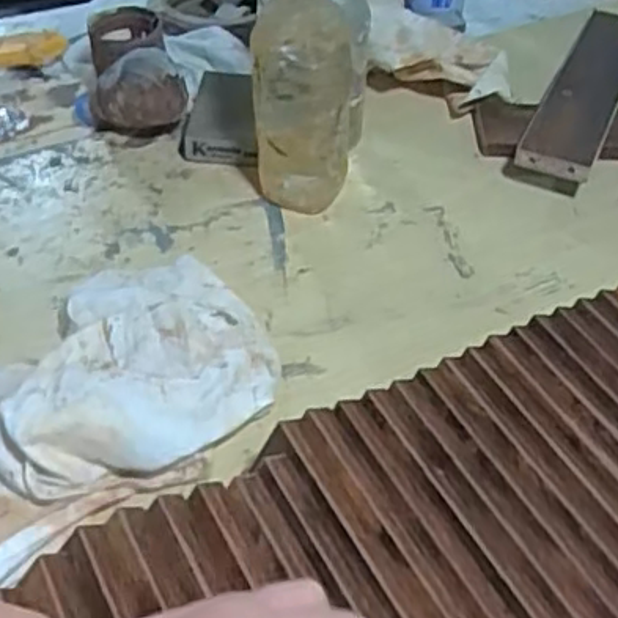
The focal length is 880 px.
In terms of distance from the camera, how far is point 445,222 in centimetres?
68.6

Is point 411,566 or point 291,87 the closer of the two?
point 411,566

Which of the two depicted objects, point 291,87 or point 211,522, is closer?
point 211,522

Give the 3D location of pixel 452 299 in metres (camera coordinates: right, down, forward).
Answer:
(0.104, -0.007, 0.635)

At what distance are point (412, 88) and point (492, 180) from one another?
0.469ft

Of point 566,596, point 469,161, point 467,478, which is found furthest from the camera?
point 469,161

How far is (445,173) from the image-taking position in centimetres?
72.6

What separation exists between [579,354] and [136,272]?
31.1cm

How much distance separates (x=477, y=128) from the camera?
762mm

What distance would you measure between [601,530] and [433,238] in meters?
0.287

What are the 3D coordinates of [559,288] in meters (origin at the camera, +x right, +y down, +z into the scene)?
(0.184, -0.015, 0.640)

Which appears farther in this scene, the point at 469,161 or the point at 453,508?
the point at 469,161

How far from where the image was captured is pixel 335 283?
25.12 inches

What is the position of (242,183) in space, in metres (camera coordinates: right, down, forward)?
(-0.053, -0.102, 0.709)

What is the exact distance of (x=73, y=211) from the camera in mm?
690

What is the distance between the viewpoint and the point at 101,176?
72.3 cm

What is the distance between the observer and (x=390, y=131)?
30.71 inches

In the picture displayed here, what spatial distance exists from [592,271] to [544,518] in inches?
10.12

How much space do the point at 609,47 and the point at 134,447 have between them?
1.981 feet

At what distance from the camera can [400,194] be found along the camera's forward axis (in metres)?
0.707

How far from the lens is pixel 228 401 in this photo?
543 mm

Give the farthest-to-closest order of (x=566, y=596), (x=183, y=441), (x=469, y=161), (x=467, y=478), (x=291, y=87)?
(x=469, y=161) > (x=291, y=87) > (x=183, y=441) > (x=467, y=478) > (x=566, y=596)

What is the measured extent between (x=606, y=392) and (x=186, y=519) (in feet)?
0.807
